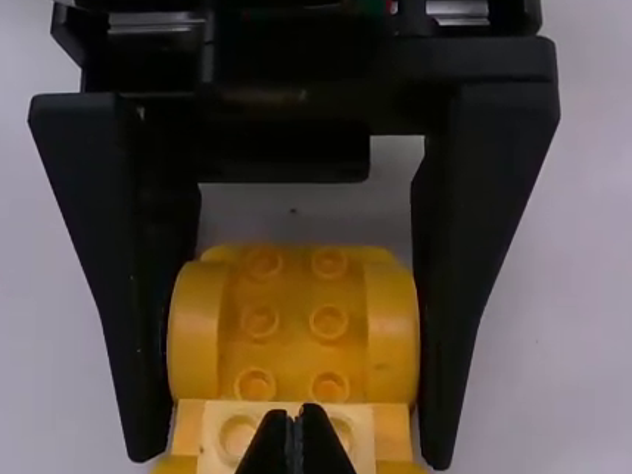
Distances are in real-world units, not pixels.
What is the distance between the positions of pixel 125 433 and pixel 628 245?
14.6 centimetres

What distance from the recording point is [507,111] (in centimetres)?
10.6

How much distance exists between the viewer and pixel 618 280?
0.538 ft

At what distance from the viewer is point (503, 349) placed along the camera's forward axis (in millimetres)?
154

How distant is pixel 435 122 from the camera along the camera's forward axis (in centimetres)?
12.6

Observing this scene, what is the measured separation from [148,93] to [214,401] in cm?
6.7

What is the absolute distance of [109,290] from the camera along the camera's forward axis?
0.119 meters

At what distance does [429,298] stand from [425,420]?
2.7cm

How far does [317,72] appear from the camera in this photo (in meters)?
0.107

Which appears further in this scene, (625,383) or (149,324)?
(625,383)

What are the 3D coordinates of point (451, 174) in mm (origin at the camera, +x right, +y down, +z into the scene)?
(26, -12, 111)

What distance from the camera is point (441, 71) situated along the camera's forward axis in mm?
107

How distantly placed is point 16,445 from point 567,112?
0.196 metres

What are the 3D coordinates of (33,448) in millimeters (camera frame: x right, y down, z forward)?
(-71, 53, 141)

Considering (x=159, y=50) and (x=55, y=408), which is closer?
(x=159, y=50)

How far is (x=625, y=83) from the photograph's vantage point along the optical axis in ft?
0.681

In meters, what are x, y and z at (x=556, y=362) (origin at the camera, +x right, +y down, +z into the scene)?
(0.062, 0.032, 0.151)

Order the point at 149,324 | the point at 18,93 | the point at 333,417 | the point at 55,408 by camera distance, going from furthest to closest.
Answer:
1. the point at 18,93
2. the point at 55,408
3. the point at 149,324
4. the point at 333,417

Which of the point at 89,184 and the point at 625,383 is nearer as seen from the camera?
the point at 89,184

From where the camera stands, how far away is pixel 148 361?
124 mm

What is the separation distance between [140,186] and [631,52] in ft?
0.626

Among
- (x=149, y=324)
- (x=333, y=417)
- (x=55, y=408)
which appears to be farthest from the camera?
(x=55, y=408)

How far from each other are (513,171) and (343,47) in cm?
3.9
